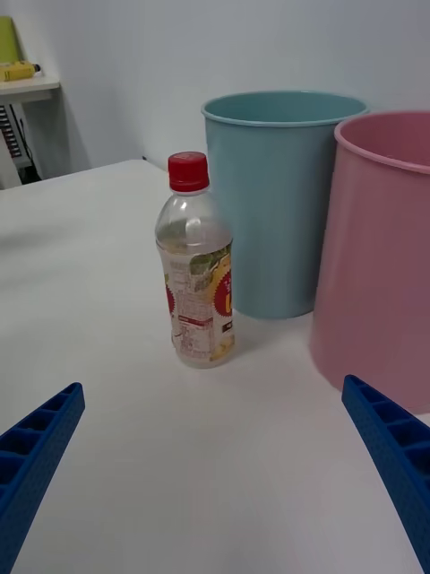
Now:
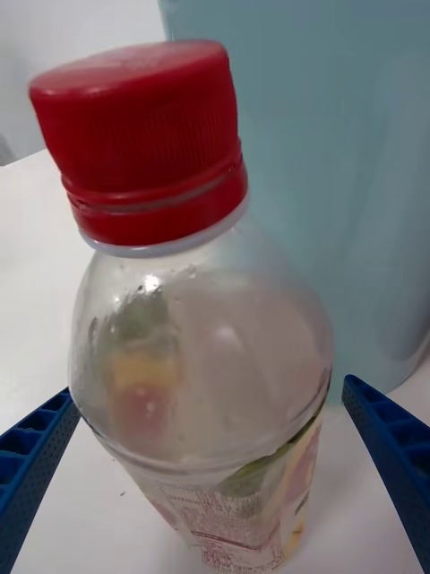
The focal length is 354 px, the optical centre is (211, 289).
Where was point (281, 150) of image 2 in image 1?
[237, 181]
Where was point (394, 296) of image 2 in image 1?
[284, 251]
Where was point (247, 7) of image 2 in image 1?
[227, 135]
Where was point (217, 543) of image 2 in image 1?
[187, 324]
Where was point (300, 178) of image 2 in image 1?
[243, 192]
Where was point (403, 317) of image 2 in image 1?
[292, 265]
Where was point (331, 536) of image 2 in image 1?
[241, 362]
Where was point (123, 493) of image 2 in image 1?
[146, 336]
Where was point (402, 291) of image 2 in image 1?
[288, 250]
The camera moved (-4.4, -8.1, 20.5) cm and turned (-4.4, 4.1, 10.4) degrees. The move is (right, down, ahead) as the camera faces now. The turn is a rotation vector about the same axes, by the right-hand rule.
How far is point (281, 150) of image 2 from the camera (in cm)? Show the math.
In image 1: (237, 181)
Lens distortion: small
Corrected for the turn = (237, 181) rotated by (4.4, -4.1, -10.4) degrees = (189, 150)
Parallax in x = 189 - 281 = -92 px
Pixels from centre = 189 - 211 = -22 px
Depth = (focal length × move right - pixels from centre × move ahead) / parallax = (354 × (-4.4) - (-22) × 20.5) / (-92) = (-1557.6 - (-451)) / (-92) = -1106.6 / (-92) = 12.0 cm
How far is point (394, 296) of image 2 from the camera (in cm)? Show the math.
In image 1: (284, 251)
Lens distortion: small
Corrected for the turn = (284, 251) rotated by (4.4, -4.1, -10.4) degrees = (248, 214)
Parallax in x = 248 - 394 = -146 px
Pixels from centre = 248 - 211 = 37 px
Depth = (focal length × move right - pixels from centre × move ahead) / parallax = (354 × (-4.4) - 37 × 20.5) / (-146) = (-1557.6 - 758.5) / (-146) = -2316.1 / (-146) = 15.9 cm
